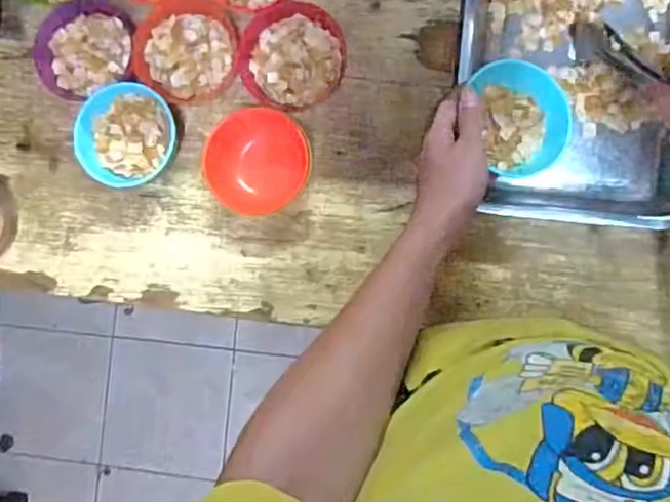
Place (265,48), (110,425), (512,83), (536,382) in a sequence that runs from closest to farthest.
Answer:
(536,382)
(512,83)
(265,48)
(110,425)

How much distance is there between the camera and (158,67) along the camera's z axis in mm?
712

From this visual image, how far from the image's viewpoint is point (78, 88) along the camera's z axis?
72.5 cm

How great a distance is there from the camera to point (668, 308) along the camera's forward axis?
65.0cm

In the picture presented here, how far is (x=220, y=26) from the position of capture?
707 millimetres

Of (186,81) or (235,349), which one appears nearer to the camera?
(186,81)

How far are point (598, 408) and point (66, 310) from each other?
144.8 centimetres

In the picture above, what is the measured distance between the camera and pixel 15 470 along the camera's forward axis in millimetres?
1564

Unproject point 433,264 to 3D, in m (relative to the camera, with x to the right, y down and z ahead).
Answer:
(0.079, 0.010, 0.510)

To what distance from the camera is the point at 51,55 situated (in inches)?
28.75

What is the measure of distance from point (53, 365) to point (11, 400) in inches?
4.93

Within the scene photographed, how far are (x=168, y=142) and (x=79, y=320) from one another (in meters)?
0.996

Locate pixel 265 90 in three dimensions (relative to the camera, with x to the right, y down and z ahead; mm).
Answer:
(-77, -178, 699)

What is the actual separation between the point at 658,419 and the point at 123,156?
0.586 meters

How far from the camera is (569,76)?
653mm

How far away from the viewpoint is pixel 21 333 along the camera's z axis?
156.6 centimetres

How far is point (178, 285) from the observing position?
2.414 ft

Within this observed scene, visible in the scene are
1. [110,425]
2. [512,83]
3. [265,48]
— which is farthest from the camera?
[110,425]

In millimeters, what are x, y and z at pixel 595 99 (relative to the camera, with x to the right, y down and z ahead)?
(275, -160, 655)

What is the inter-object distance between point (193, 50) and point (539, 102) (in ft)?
1.249

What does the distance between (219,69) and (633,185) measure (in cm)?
46.6

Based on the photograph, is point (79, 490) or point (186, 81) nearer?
point (186, 81)
